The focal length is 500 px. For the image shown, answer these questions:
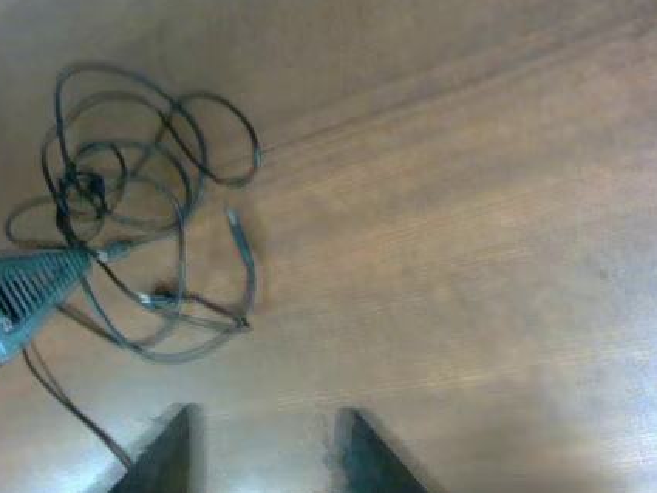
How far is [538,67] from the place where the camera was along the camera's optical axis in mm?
329

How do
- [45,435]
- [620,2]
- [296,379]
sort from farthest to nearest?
[45,435] → [296,379] → [620,2]

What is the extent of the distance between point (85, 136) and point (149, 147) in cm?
7.6

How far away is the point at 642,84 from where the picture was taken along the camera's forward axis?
31.2 centimetres

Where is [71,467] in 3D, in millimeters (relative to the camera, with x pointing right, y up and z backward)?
(-246, -213, -456)

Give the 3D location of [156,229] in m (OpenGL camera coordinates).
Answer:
(-0.149, 0.015, -0.422)

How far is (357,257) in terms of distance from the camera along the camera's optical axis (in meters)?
0.367

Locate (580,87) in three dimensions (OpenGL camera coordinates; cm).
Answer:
(15.2, 9.7, -32.2)

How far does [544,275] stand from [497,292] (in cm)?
3.0

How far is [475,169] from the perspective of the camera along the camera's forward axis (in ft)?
1.119

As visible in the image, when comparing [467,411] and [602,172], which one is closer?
[602,172]

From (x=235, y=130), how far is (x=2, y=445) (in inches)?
16.21

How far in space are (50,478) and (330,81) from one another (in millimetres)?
455

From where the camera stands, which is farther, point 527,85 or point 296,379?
point 296,379

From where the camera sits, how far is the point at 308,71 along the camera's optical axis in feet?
1.236

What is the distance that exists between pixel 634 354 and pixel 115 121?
0.430 meters

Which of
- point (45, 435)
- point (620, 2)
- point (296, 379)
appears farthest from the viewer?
point (45, 435)

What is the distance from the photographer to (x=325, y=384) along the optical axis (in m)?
0.376

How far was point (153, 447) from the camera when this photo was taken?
0.071m

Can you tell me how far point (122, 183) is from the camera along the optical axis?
1.423ft

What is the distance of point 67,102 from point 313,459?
0.389m

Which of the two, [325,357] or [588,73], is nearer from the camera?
[588,73]

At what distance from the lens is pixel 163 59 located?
418 mm
